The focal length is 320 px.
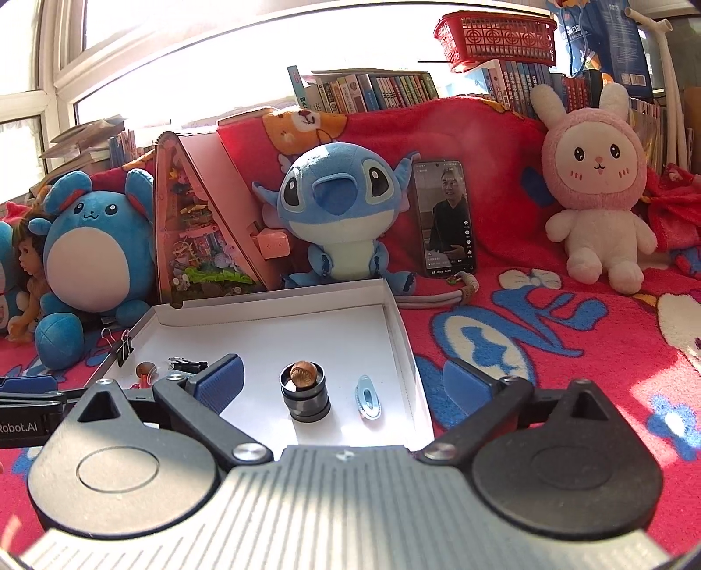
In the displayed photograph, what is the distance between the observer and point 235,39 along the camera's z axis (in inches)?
22.22

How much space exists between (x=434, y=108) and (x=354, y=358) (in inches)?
14.21

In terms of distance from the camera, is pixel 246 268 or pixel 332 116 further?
pixel 332 116

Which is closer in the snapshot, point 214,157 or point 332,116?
point 214,157

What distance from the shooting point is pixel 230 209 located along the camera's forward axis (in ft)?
1.26

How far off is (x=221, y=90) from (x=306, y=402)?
2.281 ft

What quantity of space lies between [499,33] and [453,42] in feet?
0.27

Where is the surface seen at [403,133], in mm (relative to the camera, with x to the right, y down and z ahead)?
(83, -210, 436)

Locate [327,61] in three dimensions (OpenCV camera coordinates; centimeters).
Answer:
(-4.0, -46.6, 58.8)

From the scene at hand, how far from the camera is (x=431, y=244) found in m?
0.43

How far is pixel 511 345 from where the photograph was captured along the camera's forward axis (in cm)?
27.6

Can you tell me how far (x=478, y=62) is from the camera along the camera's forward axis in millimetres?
409

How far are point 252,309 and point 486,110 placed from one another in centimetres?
41.1

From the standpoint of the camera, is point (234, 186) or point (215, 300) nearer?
point (215, 300)

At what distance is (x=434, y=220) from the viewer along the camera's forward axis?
0.43 m

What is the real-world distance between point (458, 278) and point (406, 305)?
0.10 meters

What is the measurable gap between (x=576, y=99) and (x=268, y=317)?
0.60 m

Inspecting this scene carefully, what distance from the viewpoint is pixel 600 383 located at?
0.20 meters

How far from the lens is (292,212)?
0.37 m

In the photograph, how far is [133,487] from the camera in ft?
0.13

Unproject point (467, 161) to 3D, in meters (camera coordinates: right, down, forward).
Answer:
(0.172, -0.168, 0.422)
